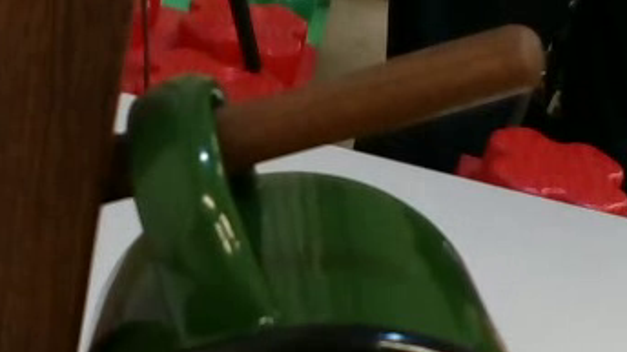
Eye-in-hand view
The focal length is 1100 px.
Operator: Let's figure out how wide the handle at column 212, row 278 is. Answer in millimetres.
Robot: ~13 mm
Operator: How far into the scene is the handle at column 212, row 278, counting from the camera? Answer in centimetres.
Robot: ~14.5 cm
